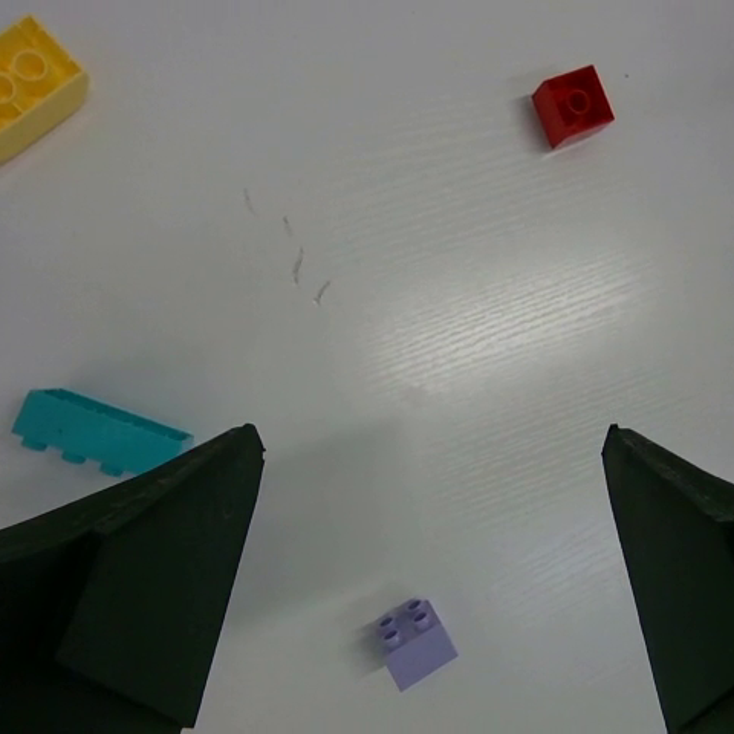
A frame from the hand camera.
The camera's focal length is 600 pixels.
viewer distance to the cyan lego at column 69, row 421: 24.8 cm
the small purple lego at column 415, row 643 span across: 3.0 cm
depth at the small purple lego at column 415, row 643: 28.2 cm
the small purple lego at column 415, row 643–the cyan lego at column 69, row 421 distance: 18.1 cm
